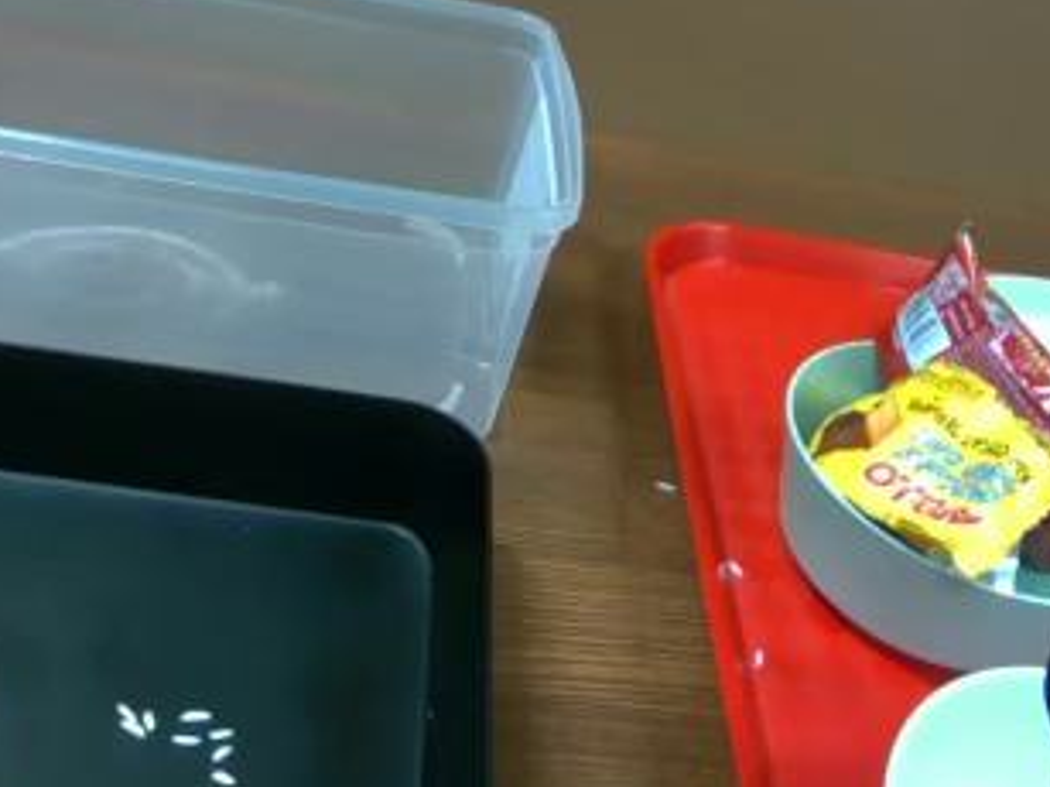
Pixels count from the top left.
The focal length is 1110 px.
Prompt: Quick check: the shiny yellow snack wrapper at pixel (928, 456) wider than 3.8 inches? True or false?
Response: False

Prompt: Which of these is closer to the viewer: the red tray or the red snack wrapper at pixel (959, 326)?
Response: Comparing the red tray and the red snack wrapper at pixel (959, 326), the smaller distance from the camera belongs to the red snack wrapper.

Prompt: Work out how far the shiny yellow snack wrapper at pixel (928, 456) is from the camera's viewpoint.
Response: The shiny yellow snack wrapper at pixel (928, 456) lies at roughly 12.9 inches from the camera.

